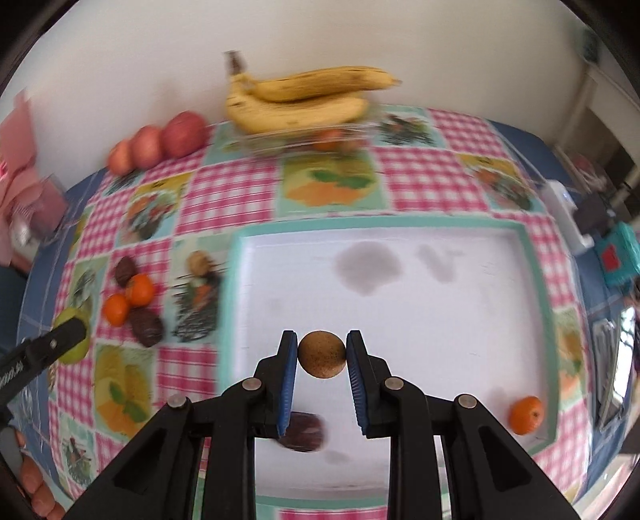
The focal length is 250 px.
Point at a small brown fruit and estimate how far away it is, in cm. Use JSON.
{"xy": [322, 354], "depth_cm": 10.9}
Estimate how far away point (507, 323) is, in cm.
18.0
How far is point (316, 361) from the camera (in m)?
0.108
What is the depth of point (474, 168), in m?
0.265
